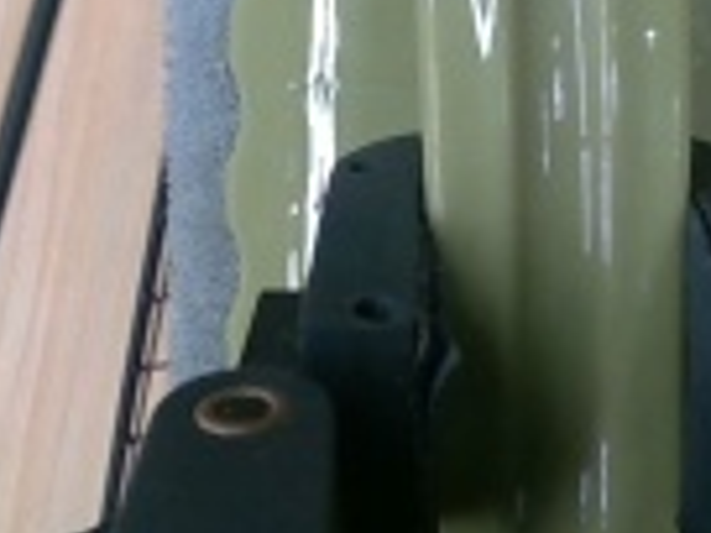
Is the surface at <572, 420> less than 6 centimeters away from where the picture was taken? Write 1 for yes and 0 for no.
0
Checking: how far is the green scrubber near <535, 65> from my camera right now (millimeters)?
87 millimeters
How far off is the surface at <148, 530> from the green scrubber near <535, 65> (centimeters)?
4.6 centimeters
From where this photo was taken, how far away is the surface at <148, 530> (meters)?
0.064 meters
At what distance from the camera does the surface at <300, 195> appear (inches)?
4.5 inches
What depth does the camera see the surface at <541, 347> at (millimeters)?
90 millimeters
